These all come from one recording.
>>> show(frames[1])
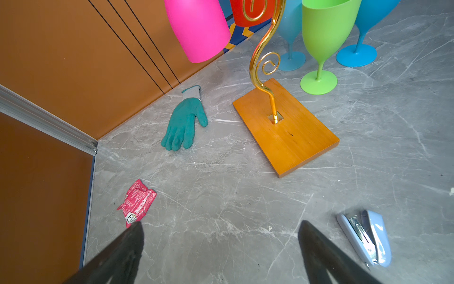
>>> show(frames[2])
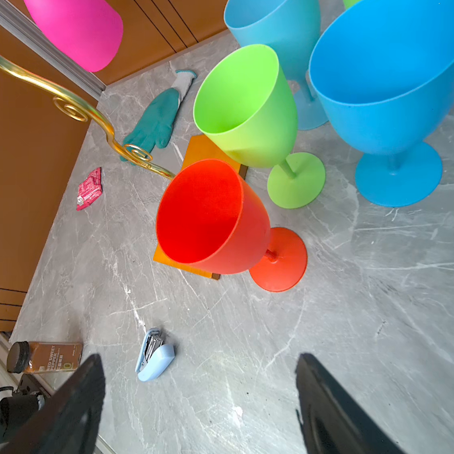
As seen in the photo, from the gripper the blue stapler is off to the left.
